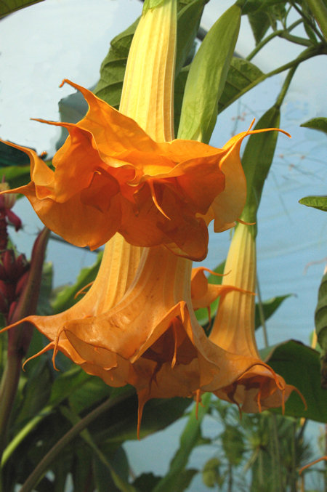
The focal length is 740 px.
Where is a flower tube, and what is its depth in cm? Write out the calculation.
Pixel: (243, 330)
Edge pixels: (237, 225), (254, 411)
Size in the image = √((254 - 237)² + (411 - 225)²) = 187 px
Actual size ≈ 16.1 cm
Depth = focal length · actual size / size in the image = 740 · 16.1 / 187 = 63.7 cm
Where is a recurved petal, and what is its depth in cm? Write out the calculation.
Pixel: (112, 127)
Edge pixels: (62, 84), (155, 152)
Size in the image = √((155 - 62)² + (152 - 84)²) = 115 px
Actual size ≈ 6.9 cm
Depth = focal length · actual size / size in the image = 740 · 6.9 / 115 = 44.4 cm
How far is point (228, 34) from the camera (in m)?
0.583
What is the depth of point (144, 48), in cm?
54.6
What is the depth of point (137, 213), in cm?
47.1
